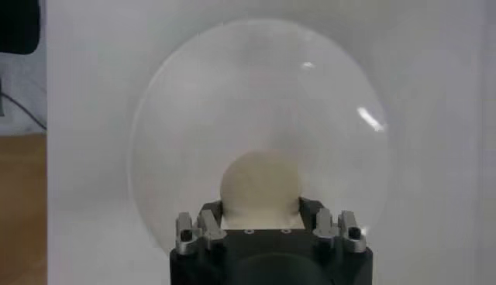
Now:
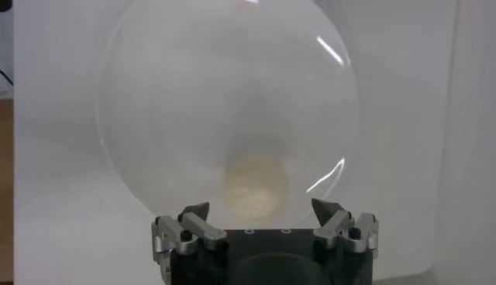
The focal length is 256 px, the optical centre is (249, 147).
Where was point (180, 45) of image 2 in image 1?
[208, 99]
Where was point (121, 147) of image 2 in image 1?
[152, 207]
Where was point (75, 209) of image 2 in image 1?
[107, 271]
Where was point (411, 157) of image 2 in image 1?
[445, 193]
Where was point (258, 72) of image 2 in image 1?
[286, 120]
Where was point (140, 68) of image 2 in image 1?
[169, 126]
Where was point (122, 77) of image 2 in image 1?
[151, 137]
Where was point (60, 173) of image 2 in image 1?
[92, 236]
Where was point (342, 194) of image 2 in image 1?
[376, 238]
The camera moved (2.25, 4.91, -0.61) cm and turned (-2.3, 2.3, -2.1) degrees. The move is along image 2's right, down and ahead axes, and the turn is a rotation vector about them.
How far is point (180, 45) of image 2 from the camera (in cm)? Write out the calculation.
Same point in image 1: (208, 99)
Lens distortion: small
Corrected for the turn = (208, 99) rotated by (2.3, -2.3, 2.1) degrees = (199, 86)
Disparity in y = 86 - 45 = 41 px
Pixels from centre = 86 - 147 = -61 px
Depth = (focal length * move down - pixels from centre * move ahead) / disparity = (256 * 4.91 - (-61) * (-0.61)) / 41 = (1256.96 - 37.21) / 41 = 1219.75 / 41 = 29.8 cm
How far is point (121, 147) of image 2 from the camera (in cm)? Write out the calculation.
Same point in image 1: (152, 207)
Lens distortion: small
Corrected for the turn = (152, 207) rotated by (2.3, -2.3, 2.1) degrees = (139, 193)
Disparity in y = 193 - 147 = 46 px
Pixels from centre = 193 - 147 = 46 px
Depth = (focal length * move down - pixels from centre * move ahead) / disparity = (256 * 4.91 - 46 * (-0.61)) / 46 = (1256.96 - (-28.06)) / 46 = 1285.02 / 46 = 27.9 cm
